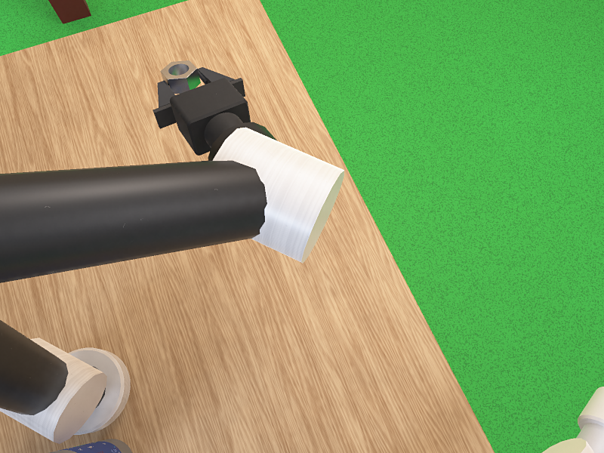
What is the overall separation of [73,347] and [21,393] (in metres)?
0.270

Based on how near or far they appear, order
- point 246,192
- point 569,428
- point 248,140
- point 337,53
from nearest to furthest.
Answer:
point 246,192 < point 248,140 < point 569,428 < point 337,53

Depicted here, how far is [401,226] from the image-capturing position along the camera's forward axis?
157.8 cm

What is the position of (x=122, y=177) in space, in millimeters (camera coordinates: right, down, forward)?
(-127, -35, 319)

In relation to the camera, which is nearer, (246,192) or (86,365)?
(246,192)

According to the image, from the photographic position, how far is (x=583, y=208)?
5.309ft

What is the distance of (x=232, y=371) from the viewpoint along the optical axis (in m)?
0.712

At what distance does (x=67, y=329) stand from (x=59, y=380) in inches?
8.97

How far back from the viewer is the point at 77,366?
56.7 cm

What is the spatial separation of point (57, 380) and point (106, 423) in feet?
0.595

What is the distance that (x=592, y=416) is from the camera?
1.877 feet

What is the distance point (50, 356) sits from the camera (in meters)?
0.513

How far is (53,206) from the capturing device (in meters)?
0.286

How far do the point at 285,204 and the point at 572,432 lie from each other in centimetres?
143.4

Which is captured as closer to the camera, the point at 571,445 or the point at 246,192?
the point at 246,192

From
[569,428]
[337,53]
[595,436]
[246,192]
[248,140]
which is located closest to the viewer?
[246,192]

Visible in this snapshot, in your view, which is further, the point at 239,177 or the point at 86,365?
the point at 86,365

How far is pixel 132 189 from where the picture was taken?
1.038ft

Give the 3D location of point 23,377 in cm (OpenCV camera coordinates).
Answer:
(-27.6, 14.9, 44.8)

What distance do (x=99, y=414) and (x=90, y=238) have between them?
0.467 m

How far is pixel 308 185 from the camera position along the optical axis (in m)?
0.373

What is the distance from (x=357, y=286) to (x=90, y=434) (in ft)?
1.539

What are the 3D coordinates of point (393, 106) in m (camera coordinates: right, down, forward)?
(0.355, -0.463, 1.752)
